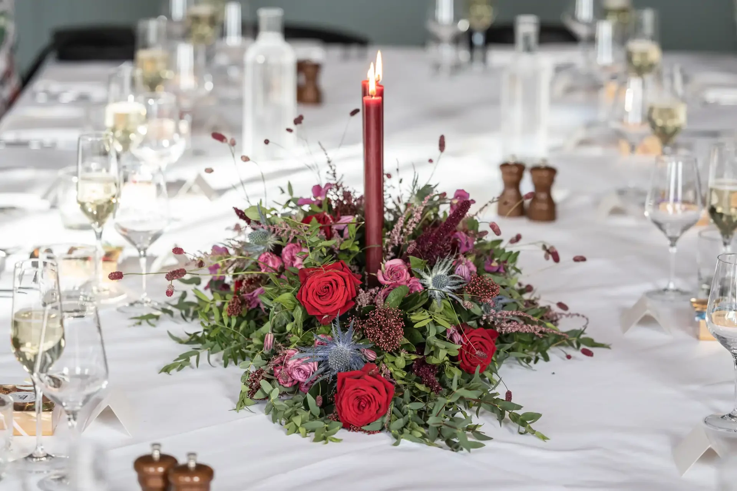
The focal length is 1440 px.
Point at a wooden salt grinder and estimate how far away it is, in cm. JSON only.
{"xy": [542, 194], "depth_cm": 224.4}
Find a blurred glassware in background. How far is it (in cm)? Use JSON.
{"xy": [141, 221], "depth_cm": 185.6}
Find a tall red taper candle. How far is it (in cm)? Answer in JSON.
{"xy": [374, 179], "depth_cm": 158.2}
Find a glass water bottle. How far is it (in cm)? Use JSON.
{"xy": [269, 89], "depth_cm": 252.2}
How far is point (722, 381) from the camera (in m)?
1.68
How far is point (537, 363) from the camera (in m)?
1.72
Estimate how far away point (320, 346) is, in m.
1.57
